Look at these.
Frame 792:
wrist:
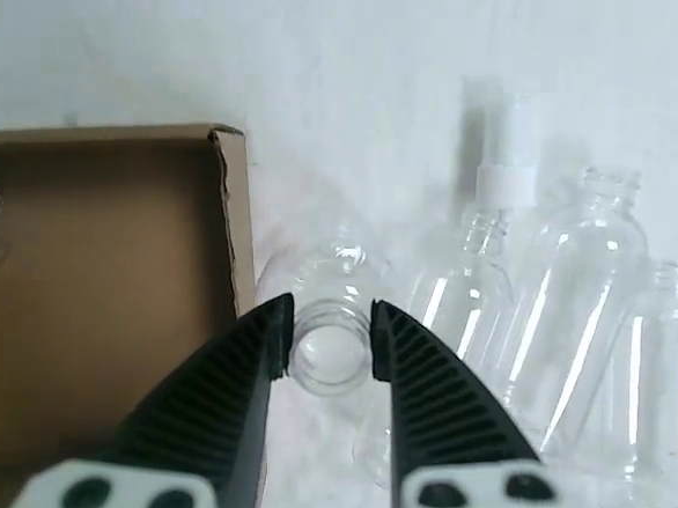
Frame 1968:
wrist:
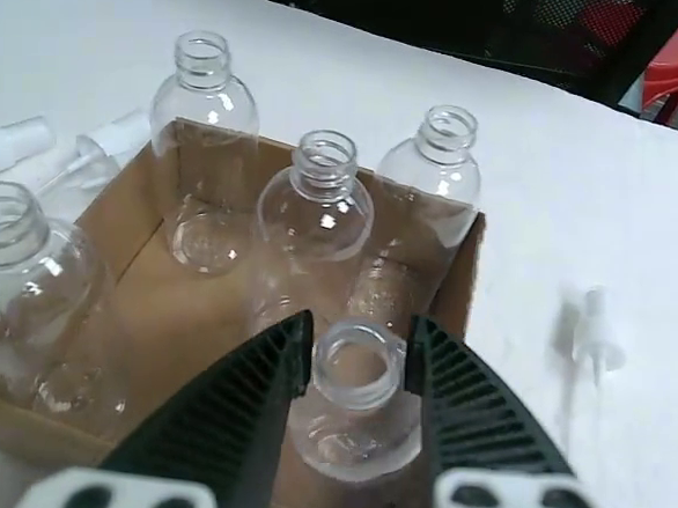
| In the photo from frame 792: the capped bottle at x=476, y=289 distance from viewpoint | 23 cm. |
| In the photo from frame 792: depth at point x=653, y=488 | 25 cm. |
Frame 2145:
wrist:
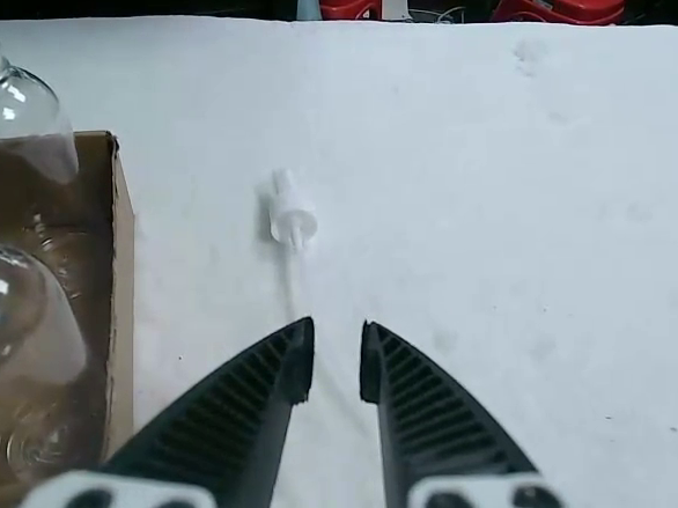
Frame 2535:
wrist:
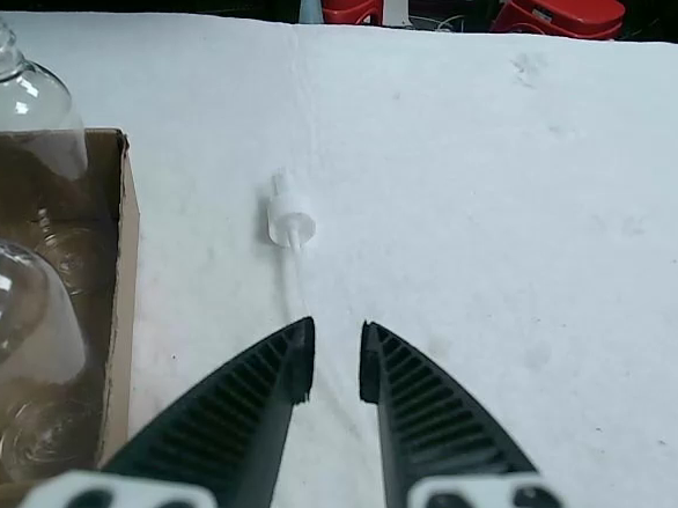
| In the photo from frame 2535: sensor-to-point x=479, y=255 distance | 30 cm. |
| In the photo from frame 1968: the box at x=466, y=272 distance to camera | 24 cm. |
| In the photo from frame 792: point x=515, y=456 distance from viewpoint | 9 cm. |
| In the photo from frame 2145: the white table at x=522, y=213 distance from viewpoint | 32 cm. |
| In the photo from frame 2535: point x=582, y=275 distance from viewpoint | 30 cm. |
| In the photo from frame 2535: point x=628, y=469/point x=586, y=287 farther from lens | Point x=586, y=287. |
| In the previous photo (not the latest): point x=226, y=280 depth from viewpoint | 26 cm. |
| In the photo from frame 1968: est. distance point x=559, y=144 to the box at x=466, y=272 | 23 cm. |
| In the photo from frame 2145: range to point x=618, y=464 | 22 cm. |
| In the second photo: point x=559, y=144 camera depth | 42 cm. |
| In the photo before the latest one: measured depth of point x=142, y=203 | 29 cm. |
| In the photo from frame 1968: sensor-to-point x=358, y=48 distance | 46 cm. |
